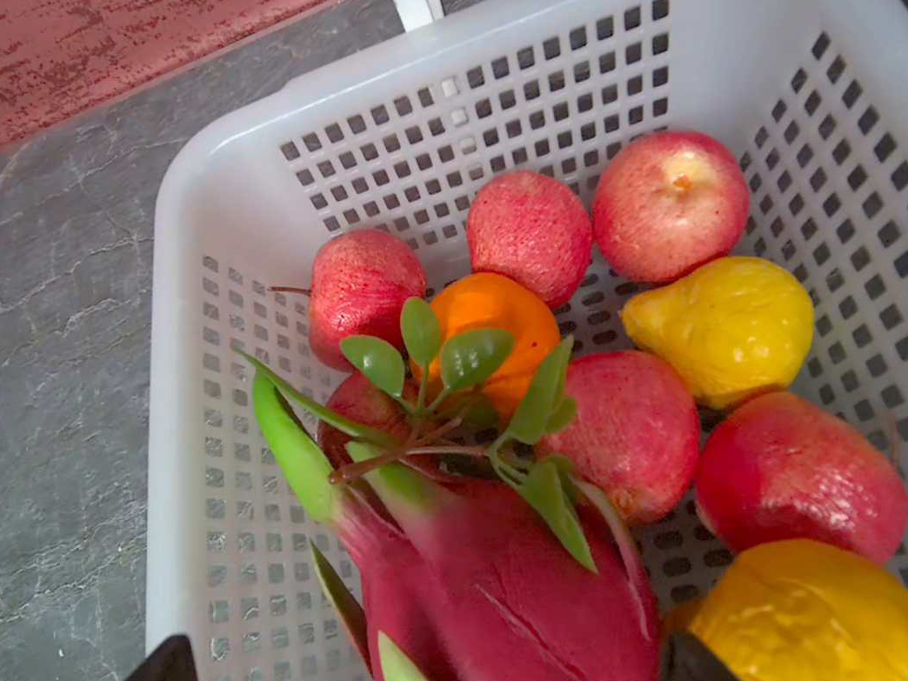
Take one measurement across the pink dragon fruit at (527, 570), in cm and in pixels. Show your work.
Real size ≈ 8.6 cm
Edges: (361, 654), (621, 523)
Apparent size = √((621 − 361)² + (654 − 523)²) = 291 px
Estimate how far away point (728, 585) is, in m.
0.163
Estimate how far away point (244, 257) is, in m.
0.255
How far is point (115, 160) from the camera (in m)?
0.418
